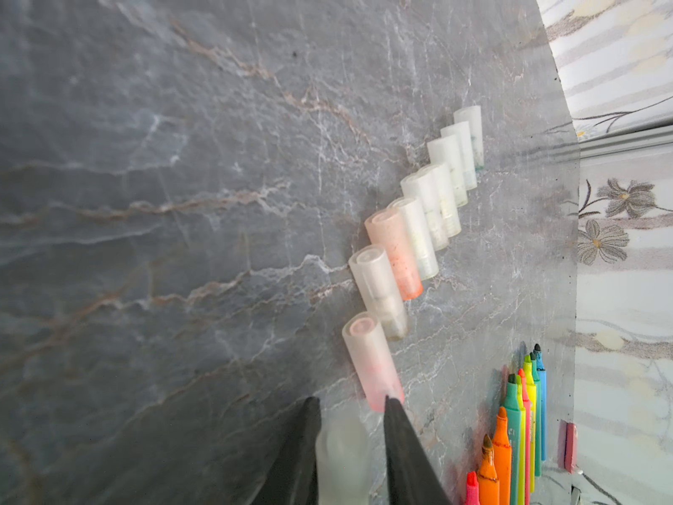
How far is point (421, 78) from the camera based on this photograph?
146mm

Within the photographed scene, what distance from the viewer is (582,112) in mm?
548

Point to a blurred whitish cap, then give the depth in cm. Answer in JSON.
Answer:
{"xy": [343, 455], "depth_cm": 10.5}

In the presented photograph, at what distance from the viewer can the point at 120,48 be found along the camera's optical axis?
0.064 meters

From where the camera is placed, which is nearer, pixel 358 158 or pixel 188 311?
pixel 188 311

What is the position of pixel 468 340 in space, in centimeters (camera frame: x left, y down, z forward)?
(-9.2, 5.7, 19.0)

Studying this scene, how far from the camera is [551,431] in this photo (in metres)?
0.396

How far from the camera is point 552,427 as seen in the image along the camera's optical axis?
0.395 m

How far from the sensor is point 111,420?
0.064 m

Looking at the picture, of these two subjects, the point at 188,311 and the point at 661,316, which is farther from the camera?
the point at 661,316

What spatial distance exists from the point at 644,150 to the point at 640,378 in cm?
45.9

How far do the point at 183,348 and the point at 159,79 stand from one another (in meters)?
0.061

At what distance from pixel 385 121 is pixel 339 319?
84 mm

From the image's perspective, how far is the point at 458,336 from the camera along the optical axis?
17.9cm

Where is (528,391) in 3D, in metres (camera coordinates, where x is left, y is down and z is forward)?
(-0.187, 0.126, 0.263)

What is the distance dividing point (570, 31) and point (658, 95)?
27.7 centimetres

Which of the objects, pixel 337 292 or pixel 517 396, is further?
pixel 517 396

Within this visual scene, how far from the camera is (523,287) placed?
0.928ft

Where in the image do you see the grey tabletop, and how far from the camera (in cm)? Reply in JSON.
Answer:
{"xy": [160, 219], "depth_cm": 7.0}
